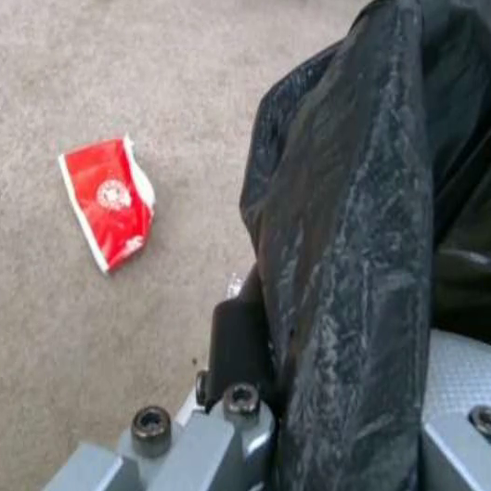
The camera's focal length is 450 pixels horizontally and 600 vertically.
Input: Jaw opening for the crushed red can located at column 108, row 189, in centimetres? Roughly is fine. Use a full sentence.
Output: Side to side, the width of the crushed red can located at column 108, row 189 is about 10 centimetres.
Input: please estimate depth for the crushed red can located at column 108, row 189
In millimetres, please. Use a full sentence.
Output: The crushed red can located at column 108, row 189 is at a depth of 595 millimetres.
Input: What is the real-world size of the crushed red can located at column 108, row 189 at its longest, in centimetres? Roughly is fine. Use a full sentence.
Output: Measured end to end, the crushed red can located at column 108, row 189 is approximately 15 centimetres.
